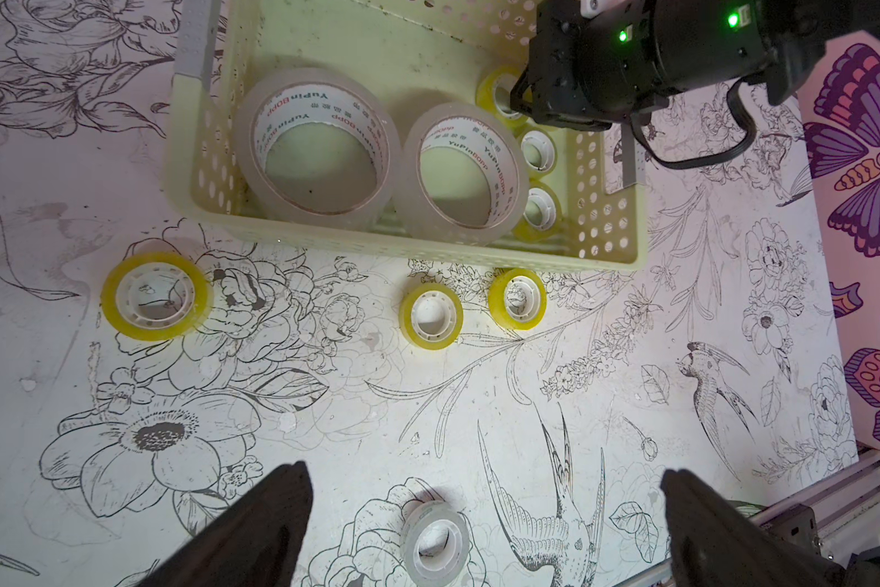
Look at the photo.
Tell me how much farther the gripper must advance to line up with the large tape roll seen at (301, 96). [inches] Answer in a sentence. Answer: For the fingertips to be even with the large tape roll seen at (301, 96), the arm must advance 8.0 in.
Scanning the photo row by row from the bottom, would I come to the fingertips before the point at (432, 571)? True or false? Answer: False.
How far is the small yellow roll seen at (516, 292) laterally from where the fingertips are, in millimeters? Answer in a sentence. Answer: The lateral shift required before the jaws line up with the small yellow roll seen at (516, 292) is 26 mm right.
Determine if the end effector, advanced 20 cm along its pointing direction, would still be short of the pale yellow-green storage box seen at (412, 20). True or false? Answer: true
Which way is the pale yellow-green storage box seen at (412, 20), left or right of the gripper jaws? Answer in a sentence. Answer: Compared with the jaws, the pale yellow-green storage box seen at (412, 20) is off to the left.
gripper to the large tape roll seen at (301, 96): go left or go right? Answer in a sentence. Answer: The large tape roll seen at (301, 96) lies to the gripper's left.
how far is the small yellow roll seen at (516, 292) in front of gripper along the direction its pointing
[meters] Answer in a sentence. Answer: For the fingertips to be even with the small yellow roll seen at (516, 292), the arm must advance 0.226 m.
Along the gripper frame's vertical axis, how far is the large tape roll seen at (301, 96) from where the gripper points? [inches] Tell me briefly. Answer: The gripper should go 3.0 in up.
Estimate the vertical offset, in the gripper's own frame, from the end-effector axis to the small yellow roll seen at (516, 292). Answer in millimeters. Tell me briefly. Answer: Go 73 mm down.
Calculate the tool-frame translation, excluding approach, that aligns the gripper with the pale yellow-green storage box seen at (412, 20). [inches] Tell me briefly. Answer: Move 2.4 in left and 5.0 in up.
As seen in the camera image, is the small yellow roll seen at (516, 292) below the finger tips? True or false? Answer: False.
